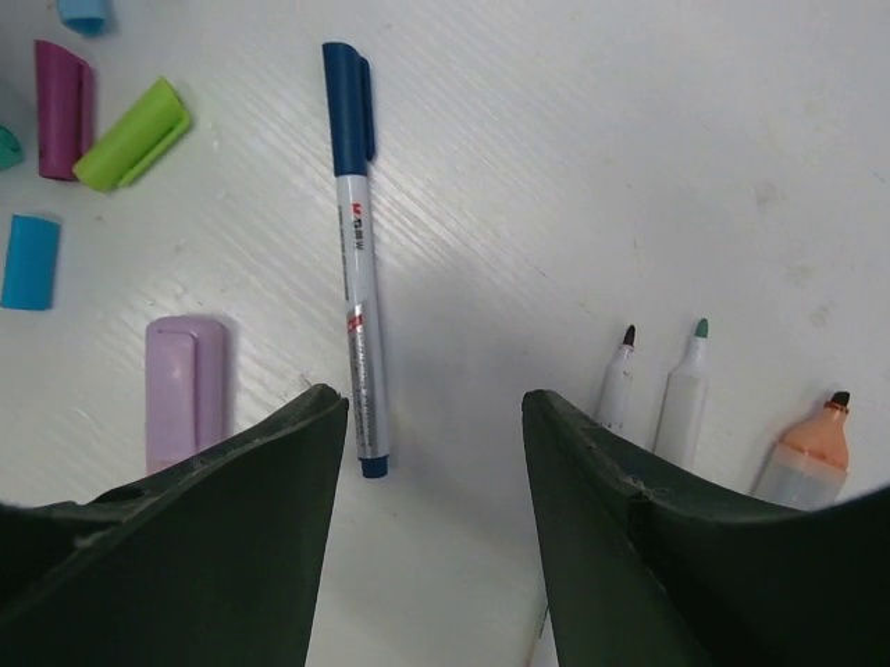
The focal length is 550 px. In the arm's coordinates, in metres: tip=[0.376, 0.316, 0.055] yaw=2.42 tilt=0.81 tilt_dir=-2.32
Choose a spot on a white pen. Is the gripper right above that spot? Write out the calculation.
White pen: pixel (348, 70)
Going straight down, the gripper lands at: (430, 377)
Error right in the picture ≈ -0.027 m
Error up in the picture ≈ 0.099 m
Picture right, in the arm's axes = (cos(yaw), sin(yaw)) = (cos(2.42), sin(2.42)) = (-0.751, 0.661)
Picture up, in the arm's axes = (-sin(yaw), cos(yaw)) = (-0.661, -0.751)
Move = error right × picture right + error up × picture up = -0.027 × (-0.751, 0.661) + 0.099 × (-0.661, -0.751) = (-0.045, -0.092) m
Goal = tip + move = (0.376, 0.316) + (-0.045, -0.092) = (0.331, 0.224) m
Length of the move = √((-0.045)² + (-0.092)²) = 0.102 m
Lined up (within 0.02 m)? 0.102 ≥ 0.02, so no
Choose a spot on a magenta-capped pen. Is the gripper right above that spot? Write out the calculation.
Magenta-capped pen: pixel (66, 82)
Going straight down, the gripper lands at: (430, 377)
Error right in the picture ≈ -0.115 m
Error up in the picture ≈ 0.093 m
Picture right, in the arm's axes = (cos(yaw), sin(yaw)) = (cos(2.42), sin(2.42)) = (-0.751, 0.661)
Picture up, in the arm's axes = (-sin(yaw), cos(yaw)) = (-0.661, -0.751)
Move = error right × picture right + error up × picture up = -0.115 × (-0.751, 0.661) + 0.093 × (-0.661, -0.751) = (0.025, -0.146) m
Goal = tip + move = (0.376, 0.316) + (0.025, -0.146) = (0.401, 0.170) m
Length of the move = √(0.025² + (-0.146)²) = 0.148 m
Lined up (within 0.02 m)? 0.148 ≥ 0.02, so no
